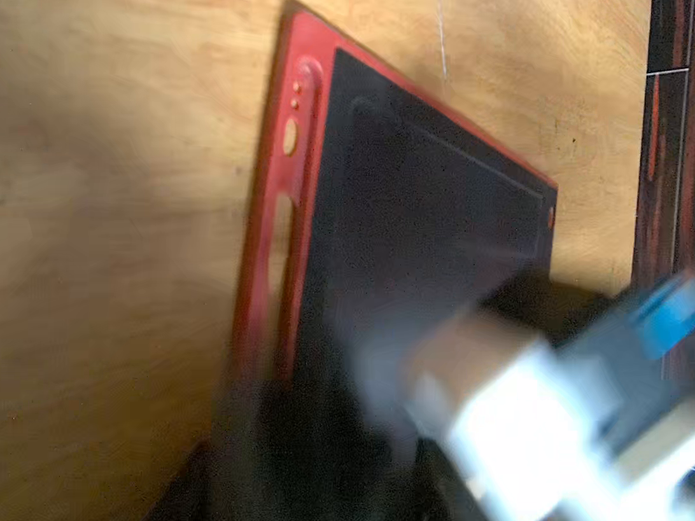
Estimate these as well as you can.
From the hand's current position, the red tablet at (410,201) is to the right.
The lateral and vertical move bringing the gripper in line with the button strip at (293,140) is 0.003 metres to the left and 0.055 metres up.
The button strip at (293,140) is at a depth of 0.108 metres.
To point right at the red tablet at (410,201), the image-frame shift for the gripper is up.
